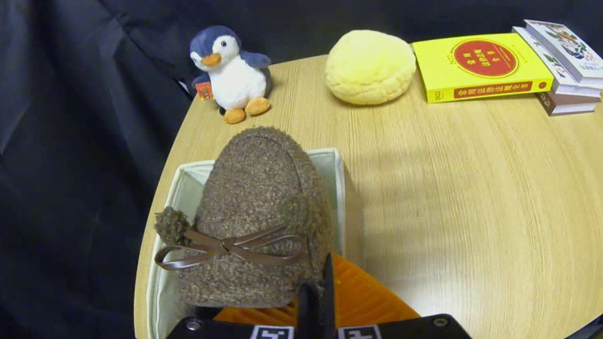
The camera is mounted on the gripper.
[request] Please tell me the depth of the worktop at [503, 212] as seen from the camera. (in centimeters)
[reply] 29.3 cm
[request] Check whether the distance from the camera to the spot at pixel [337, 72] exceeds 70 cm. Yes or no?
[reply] no
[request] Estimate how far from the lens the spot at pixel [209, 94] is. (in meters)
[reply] 0.520 m
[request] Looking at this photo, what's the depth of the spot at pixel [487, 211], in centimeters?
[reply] 30.4 cm
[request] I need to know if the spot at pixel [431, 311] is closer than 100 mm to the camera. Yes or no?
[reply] no
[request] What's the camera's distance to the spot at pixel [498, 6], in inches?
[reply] 14.8 in
